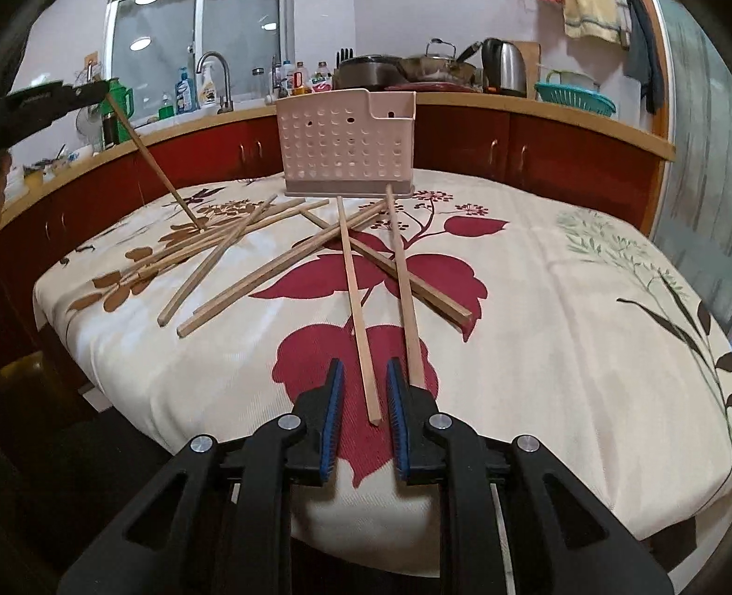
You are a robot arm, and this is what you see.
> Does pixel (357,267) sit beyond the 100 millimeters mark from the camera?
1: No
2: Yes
2
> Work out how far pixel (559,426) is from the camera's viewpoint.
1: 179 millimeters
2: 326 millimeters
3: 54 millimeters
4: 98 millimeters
4
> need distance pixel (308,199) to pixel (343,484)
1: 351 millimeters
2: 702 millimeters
1
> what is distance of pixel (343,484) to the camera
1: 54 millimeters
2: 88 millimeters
2
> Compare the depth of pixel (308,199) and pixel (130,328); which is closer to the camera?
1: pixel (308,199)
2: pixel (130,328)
2
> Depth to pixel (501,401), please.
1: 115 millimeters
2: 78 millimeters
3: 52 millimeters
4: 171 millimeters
1
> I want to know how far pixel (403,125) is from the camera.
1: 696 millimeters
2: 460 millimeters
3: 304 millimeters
3
